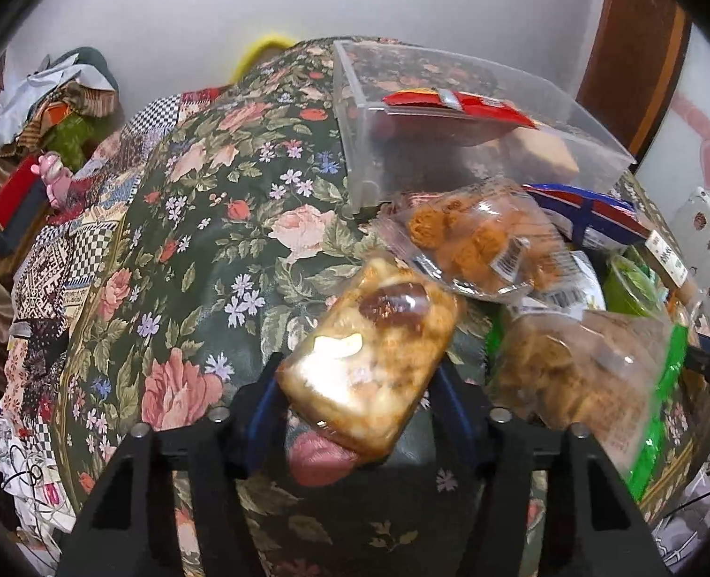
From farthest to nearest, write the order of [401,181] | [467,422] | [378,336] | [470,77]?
[470,77], [401,181], [378,336], [467,422]

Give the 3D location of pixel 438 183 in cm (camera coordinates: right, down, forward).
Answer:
(5.3, -6.7, 17.0)

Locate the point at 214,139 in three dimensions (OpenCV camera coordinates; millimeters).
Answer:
(-140, -147, 233)

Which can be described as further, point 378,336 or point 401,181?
point 401,181

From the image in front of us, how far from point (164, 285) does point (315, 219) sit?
109mm

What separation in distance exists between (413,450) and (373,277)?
0.236 ft

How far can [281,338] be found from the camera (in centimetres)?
12.8

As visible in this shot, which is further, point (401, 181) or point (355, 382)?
point (401, 181)

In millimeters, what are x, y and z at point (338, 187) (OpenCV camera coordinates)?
(-12, -71, 194)

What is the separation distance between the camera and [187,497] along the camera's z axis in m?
0.093

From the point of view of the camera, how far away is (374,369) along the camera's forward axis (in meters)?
0.092

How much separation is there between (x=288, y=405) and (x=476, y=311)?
0.101 m

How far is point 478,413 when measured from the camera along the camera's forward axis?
0.075m

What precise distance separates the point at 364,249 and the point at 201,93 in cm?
93.4

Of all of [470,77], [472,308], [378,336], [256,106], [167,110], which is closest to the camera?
[378,336]

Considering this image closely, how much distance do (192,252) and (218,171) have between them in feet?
0.281

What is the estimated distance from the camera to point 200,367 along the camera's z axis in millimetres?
120

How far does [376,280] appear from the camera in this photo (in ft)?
0.354

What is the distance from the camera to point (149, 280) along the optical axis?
0.175 m

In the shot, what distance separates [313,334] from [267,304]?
0.048 metres

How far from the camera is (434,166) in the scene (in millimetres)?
155

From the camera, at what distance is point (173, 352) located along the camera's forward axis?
0.412 feet

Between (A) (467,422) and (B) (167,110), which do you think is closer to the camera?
(A) (467,422)
